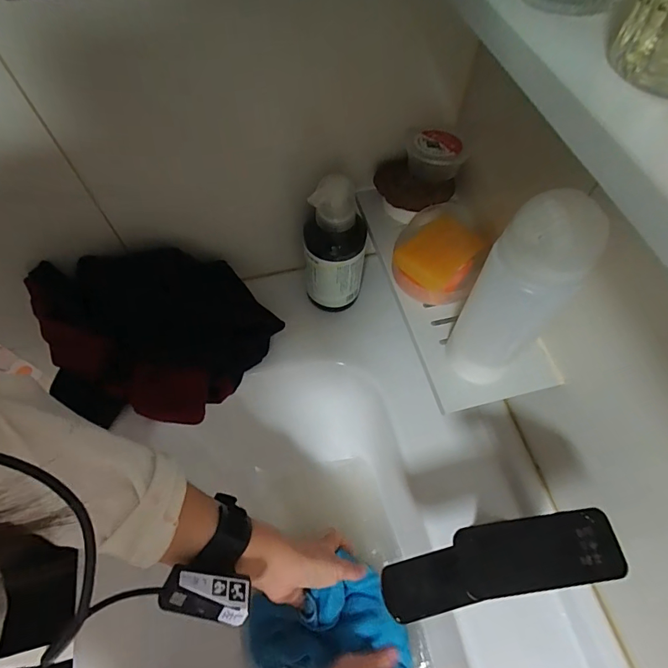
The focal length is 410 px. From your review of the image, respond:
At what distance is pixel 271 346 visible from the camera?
20.90 inches

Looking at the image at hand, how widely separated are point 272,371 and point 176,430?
0.130 meters

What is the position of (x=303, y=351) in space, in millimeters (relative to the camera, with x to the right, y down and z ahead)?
(-40, 23, 535)

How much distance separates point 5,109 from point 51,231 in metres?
0.127

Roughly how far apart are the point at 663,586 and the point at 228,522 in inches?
15.24

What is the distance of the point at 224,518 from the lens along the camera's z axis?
0.379 metres

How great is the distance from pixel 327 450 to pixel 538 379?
1.005 ft

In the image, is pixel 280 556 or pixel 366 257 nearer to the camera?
pixel 280 556

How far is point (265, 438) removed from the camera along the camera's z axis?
1.753 ft

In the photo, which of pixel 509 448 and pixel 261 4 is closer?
pixel 261 4

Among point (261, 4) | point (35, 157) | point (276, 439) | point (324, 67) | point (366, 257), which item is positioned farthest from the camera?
point (366, 257)

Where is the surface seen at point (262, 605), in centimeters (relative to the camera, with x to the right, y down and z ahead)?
(-8.3, 31.5, 48.0)

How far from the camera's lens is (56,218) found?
418 millimetres

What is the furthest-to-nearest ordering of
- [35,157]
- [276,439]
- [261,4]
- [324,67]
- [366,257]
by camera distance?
[366,257]
[276,439]
[324,67]
[35,157]
[261,4]

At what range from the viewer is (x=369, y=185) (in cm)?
50.7

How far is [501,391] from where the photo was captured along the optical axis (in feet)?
1.174

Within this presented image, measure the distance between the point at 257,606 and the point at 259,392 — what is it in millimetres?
246

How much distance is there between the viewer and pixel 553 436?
1.328 feet

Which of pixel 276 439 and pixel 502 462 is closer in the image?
pixel 502 462

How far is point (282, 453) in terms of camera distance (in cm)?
54.1

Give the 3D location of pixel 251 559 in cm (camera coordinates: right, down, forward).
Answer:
(-7.6, 21.0, 38.4)

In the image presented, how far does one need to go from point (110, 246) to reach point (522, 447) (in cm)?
50.8

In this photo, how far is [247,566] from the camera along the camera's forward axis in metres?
0.383
